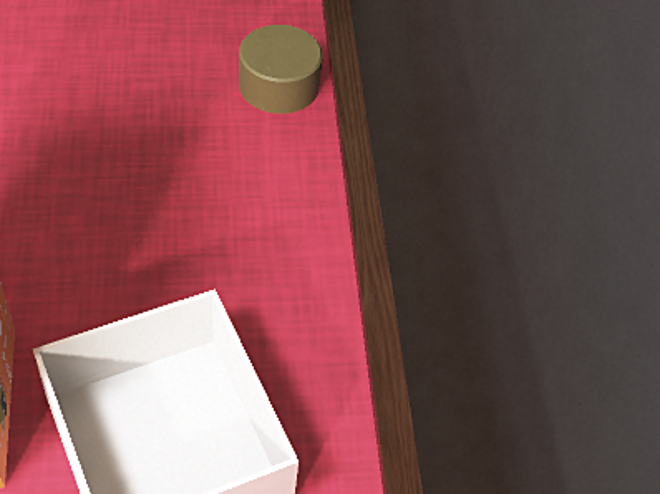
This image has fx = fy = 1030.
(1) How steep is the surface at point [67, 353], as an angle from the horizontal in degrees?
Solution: 90
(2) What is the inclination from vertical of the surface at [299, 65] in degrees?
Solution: 89
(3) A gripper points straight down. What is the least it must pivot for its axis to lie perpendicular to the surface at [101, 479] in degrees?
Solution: 0
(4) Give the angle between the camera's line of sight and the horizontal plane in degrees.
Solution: 52
